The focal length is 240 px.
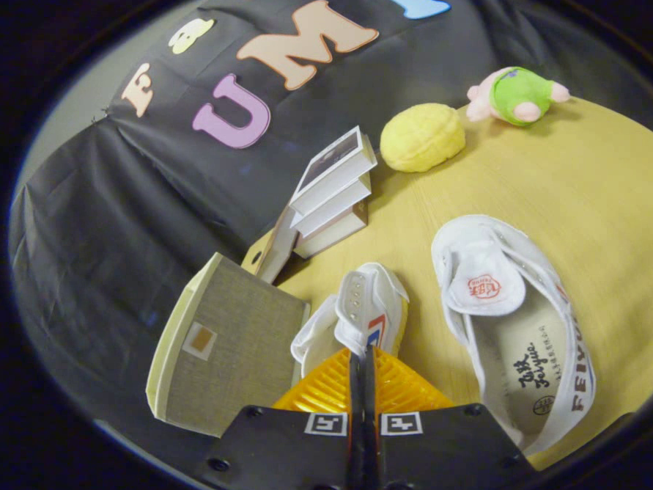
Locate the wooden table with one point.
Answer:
(624,202)

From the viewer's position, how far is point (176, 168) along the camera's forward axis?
0.957 m

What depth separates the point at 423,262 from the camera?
26.0 cm

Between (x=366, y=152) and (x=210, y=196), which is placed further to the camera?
(x=210, y=196)

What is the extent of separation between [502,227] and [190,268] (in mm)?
1079

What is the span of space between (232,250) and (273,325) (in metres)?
0.893

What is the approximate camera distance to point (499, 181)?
0.243 metres

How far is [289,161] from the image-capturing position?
35.33 inches

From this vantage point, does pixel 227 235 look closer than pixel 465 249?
No

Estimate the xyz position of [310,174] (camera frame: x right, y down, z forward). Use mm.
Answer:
(-37, -167, 484)

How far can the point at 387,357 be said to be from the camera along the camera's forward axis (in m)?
0.117

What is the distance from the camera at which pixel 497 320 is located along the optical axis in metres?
0.125

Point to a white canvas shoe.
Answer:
(360, 312)

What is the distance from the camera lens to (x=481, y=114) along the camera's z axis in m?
0.283

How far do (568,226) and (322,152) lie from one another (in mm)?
579

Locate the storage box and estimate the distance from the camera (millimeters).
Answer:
(221, 341), 246 millimeters

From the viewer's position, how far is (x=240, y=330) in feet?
0.900

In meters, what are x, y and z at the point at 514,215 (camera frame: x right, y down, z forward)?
(0.198, -0.040, 0.198)

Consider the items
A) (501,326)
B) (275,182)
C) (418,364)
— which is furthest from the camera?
(275,182)

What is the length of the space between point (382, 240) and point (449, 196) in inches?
4.88
